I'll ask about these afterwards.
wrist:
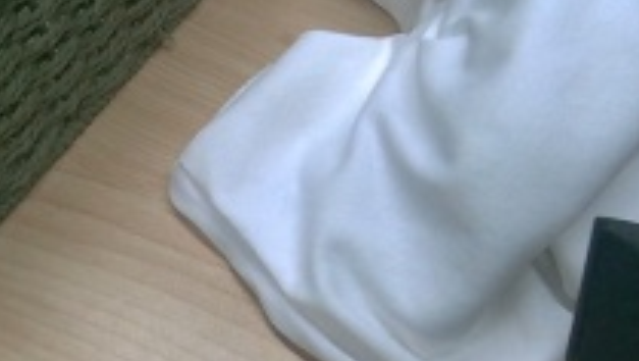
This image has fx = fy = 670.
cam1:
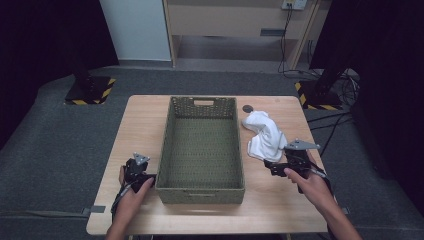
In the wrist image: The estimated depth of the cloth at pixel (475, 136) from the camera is 173 mm.
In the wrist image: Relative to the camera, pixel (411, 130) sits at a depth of 190 mm.
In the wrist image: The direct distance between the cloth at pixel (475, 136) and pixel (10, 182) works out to 139 mm.
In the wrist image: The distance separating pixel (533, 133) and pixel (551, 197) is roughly 16 mm.
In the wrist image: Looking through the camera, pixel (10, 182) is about 200 mm away.
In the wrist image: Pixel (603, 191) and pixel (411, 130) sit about 49 mm from each other.
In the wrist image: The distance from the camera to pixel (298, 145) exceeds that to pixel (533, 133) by 40 mm.
